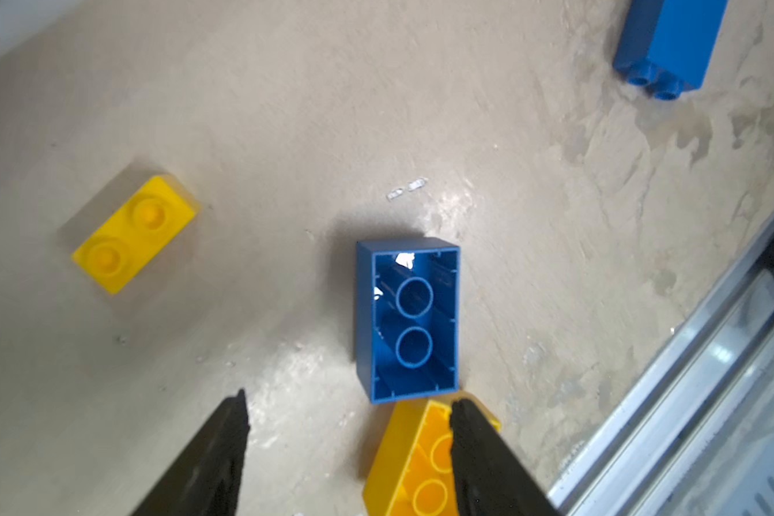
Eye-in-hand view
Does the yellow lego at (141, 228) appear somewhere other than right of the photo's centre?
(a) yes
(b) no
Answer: a
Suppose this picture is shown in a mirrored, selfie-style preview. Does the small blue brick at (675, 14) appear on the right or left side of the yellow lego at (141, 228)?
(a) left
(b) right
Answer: a
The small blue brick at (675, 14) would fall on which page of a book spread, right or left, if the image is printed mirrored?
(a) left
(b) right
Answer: a
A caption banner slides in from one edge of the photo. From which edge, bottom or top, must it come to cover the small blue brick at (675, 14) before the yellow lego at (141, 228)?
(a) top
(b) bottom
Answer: a
